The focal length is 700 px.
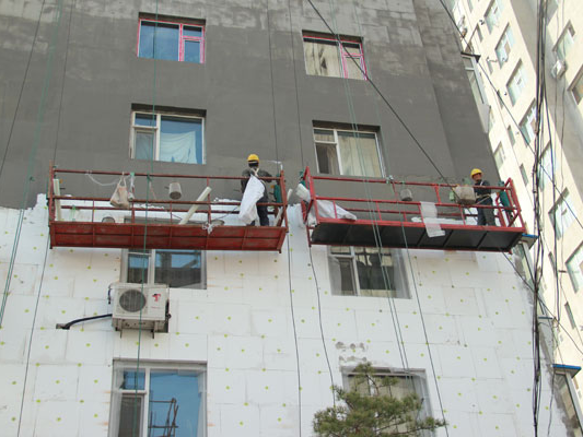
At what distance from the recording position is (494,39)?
4523 cm

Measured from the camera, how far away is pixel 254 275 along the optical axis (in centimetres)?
1322

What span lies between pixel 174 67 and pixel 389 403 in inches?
388

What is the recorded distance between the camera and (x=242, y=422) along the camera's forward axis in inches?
444

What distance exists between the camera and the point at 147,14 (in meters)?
17.2

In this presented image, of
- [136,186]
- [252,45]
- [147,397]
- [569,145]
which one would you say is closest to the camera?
[147,397]

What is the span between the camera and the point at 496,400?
12.5m

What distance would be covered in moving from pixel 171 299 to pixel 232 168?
3.51 meters

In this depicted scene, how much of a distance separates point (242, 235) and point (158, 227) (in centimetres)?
158

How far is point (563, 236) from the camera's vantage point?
123 feet

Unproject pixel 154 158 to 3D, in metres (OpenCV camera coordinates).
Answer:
(-2.88, -1.25, 14.71)

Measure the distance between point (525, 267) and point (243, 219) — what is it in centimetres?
622

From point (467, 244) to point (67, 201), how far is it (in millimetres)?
7988

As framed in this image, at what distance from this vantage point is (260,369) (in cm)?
1195

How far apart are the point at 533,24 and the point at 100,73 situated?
33272mm

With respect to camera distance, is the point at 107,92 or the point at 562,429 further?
the point at 107,92

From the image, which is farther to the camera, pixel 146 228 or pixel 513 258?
pixel 513 258

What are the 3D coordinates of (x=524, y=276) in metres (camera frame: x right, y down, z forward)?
(4.78, 1.20, 14.46)

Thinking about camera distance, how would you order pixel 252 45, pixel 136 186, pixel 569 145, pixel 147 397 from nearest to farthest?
pixel 147 397
pixel 136 186
pixel 252 45
pixel 569 145

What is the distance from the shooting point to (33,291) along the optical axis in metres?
12.0

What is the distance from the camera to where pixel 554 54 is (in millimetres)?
38436

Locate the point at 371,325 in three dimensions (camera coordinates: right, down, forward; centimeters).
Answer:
(147, 197, 1297)

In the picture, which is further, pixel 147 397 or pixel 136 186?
pixel 136 186
